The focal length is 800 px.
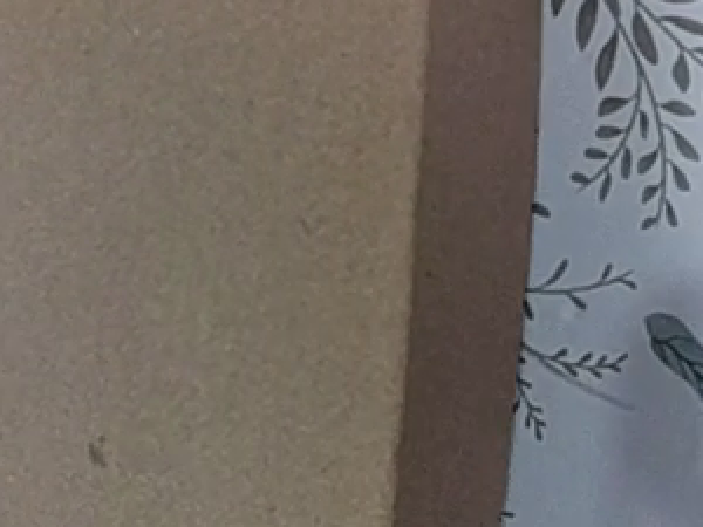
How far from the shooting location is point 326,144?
0.300 feet

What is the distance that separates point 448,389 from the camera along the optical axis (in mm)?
100

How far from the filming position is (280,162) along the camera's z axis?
0.094 meters

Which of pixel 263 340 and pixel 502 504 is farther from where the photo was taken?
pixel 502 504

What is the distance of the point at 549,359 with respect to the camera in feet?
0.428

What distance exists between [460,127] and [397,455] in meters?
0.040

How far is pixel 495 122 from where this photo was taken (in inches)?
4.33

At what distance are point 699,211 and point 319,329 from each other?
6.7 cm

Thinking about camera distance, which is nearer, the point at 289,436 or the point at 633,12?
the point at 289,436

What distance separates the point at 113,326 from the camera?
0.345 feet

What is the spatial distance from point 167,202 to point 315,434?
3.6 centimetres

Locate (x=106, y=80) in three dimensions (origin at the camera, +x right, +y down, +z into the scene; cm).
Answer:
(-3.4, -2.6, 10.7)

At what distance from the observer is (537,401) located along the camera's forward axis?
5.16 inches

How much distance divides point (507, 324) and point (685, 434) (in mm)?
35

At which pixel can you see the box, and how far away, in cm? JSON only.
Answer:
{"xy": [141, 310], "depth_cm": 10.3}

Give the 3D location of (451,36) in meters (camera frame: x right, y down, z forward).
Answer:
(0.012, -0.027, 0.093)

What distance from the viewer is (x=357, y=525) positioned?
0.088 meters
